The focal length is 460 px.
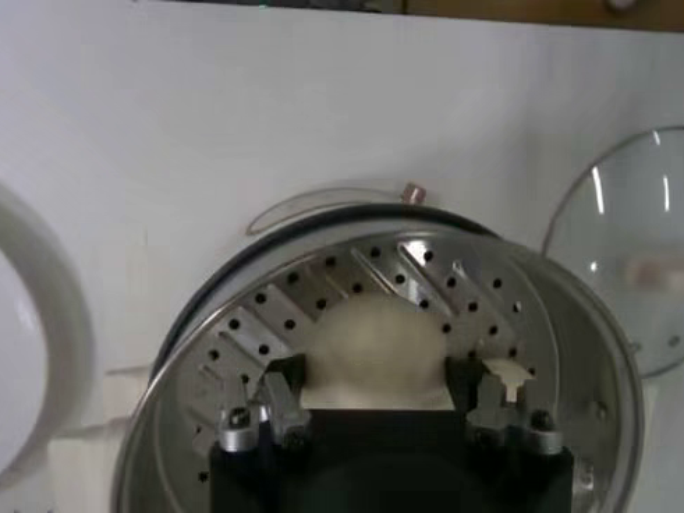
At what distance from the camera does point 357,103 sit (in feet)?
1.311

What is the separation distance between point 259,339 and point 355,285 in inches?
2.74

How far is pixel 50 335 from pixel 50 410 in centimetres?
7.5

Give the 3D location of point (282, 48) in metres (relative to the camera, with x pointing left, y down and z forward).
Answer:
(0.049, -0.172, 0.379)

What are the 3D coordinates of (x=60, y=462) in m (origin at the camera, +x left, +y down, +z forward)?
(0.142, 0.104, 0.231)

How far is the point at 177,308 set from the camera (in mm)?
416

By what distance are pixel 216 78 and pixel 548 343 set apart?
330mm

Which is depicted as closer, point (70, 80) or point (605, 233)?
point (70, 80)

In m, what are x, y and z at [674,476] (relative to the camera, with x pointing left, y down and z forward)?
(-0.446, 0.294, 0.592)

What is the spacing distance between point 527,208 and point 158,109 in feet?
1.156

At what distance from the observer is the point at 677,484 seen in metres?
0.597

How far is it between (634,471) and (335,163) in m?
0.314

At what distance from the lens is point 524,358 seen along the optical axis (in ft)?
1.058

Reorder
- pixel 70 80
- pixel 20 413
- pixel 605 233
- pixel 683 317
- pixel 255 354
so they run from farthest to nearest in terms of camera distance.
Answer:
pixel 683 317 > pixel 605 233 > pixel 20 413 > pixel 70 80 > pixel 255 354

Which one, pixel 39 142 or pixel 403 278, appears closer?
pixel 403 278

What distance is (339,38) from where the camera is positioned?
385mm

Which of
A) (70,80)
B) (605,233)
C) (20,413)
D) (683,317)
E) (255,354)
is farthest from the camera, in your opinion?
(683,317)

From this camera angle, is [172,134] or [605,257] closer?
[172,134]

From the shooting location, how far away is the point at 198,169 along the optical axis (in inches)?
15.35

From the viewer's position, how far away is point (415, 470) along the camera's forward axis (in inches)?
5.17

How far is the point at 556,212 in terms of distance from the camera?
0.460 m

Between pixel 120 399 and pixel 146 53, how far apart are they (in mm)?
260

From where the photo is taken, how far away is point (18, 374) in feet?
1.273
